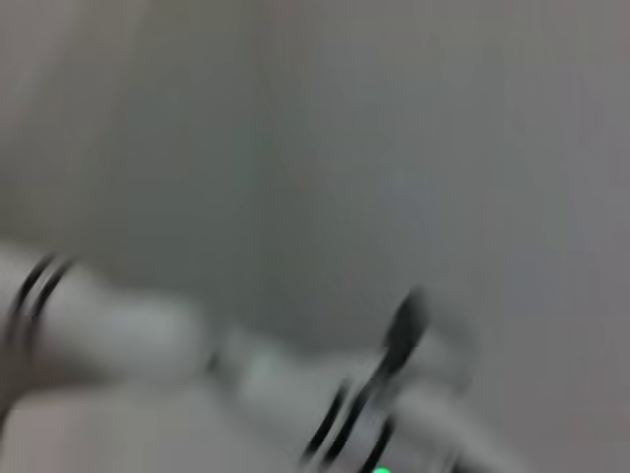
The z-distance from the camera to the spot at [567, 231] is five hundred eighty-nine millimetres.
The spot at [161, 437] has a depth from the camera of seven hundred fifty-eight millimetres.
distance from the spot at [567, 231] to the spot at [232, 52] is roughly eight hundred nine millimetres
